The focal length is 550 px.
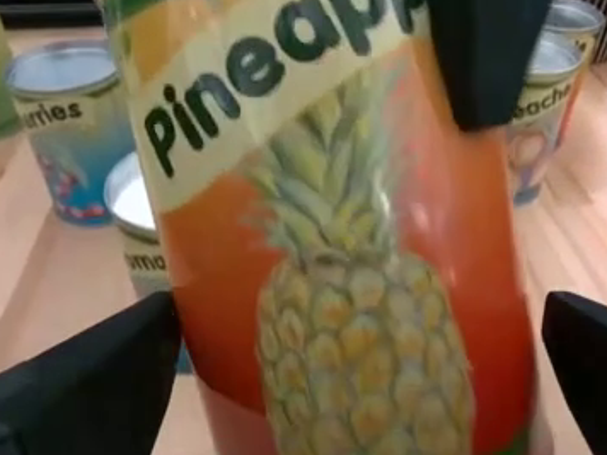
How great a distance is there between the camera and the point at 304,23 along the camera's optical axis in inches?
2.91

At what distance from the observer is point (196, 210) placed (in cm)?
8.4

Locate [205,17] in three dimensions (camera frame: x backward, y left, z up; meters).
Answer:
(-0.077, 0.014, 0.029)

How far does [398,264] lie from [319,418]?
0.085ft

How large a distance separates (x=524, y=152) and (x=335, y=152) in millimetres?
299

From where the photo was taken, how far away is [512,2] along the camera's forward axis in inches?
2.98

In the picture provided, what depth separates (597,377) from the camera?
0.089m

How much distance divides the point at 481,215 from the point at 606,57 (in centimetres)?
55.0

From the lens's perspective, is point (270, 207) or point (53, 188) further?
point (53, 188)

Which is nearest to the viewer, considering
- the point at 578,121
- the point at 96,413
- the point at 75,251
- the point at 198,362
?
the point at 96,413

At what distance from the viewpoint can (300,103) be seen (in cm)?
7.6

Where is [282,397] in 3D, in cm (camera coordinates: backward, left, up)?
(-8.4, 0.3, -2.6)

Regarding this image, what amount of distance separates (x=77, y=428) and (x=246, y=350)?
1.01 inches

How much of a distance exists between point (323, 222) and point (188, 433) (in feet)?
0.516

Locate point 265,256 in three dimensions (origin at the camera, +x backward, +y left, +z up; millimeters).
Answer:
(-81, 6, -4)

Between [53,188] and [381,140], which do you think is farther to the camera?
[53,188]

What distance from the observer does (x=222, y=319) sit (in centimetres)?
8.7

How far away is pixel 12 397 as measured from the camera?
0.214 feet

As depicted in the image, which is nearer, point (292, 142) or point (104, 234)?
point (292, 142)

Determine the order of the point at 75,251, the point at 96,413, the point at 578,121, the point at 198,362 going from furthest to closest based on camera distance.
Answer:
the point at 578,121 → the point at 75,251 → the point at 198,362 → the point at 96,413

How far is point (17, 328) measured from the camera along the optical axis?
300 millimetres

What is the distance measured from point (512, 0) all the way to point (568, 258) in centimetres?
29.4

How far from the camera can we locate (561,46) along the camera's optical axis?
33.8cm
